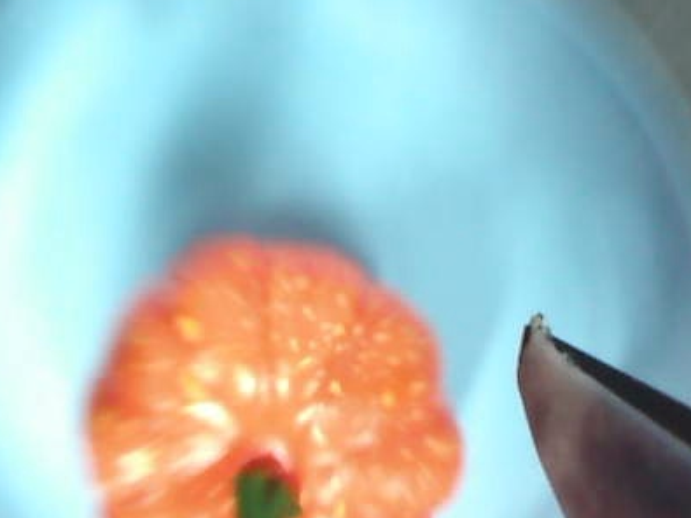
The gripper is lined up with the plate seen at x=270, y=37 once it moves 6 mm right and 37 mm up.
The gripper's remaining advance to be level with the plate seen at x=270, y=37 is 86 mm.
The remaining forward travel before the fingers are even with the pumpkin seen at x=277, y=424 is 5 mm.
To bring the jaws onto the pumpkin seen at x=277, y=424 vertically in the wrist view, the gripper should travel 20 mm down.
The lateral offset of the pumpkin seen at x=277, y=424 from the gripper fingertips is 6 mm right.
